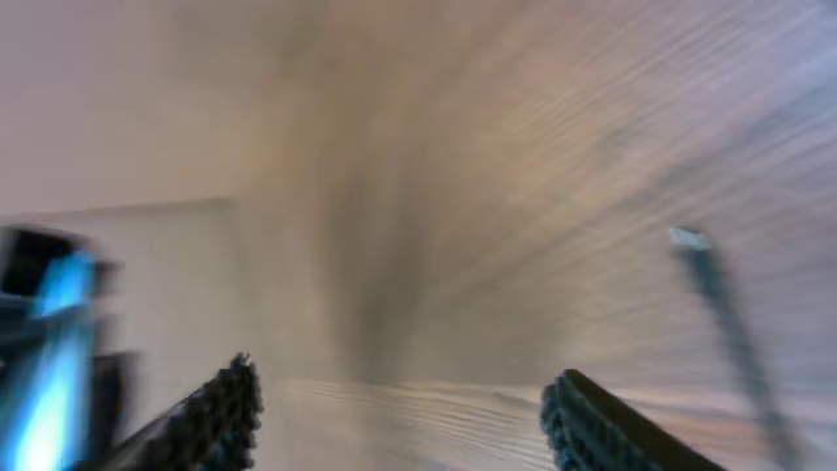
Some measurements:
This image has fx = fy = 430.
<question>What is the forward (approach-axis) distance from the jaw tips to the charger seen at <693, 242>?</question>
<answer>Approx. 8.9 centimetres</answer>
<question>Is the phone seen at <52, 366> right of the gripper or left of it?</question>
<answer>Left</answer>
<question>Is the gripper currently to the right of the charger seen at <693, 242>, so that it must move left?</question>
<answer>No</answer>
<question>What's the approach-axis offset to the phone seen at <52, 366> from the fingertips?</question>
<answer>Approx. 5.6 centimetres</answer>
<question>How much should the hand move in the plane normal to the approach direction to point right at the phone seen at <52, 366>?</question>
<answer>Left: 14.3 centimetres and down: 4.6 centimetres</answer>
